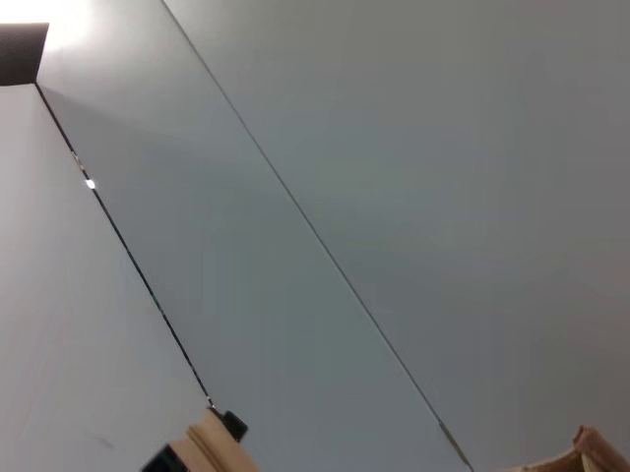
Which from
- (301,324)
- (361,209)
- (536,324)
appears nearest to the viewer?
(536,324)

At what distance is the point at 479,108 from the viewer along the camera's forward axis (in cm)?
50.8

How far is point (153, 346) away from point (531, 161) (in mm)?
676

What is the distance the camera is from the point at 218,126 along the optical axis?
0.760 meters

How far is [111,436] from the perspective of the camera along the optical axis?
33.64 inches

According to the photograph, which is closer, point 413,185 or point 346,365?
point 413,185

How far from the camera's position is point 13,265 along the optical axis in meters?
0.913

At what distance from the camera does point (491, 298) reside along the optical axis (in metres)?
0.547

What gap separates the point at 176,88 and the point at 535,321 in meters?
0.542

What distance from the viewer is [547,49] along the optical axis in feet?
1.501

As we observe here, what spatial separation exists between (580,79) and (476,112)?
88 millimetres

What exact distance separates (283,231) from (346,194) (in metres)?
0.120

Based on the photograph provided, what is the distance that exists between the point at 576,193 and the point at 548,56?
0.353 ft

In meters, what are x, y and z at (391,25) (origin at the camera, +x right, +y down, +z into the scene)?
(0.064, -0.194, 0.548)

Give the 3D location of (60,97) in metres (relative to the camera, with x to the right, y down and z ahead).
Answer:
(-0.456, -0.244, 1.051)

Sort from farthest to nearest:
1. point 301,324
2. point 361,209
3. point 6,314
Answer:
point 6,314, point 301,324, point 361,209

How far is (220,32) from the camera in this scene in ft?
2.320

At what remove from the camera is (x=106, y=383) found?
888mm

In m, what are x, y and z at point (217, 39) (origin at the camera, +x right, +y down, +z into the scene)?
(-0.125, -0.236, 0.715)

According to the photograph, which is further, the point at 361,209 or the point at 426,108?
the point at 361,209

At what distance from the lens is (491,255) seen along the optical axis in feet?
1.759

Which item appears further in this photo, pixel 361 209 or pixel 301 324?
pixel 301 324

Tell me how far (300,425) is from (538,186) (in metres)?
0.470
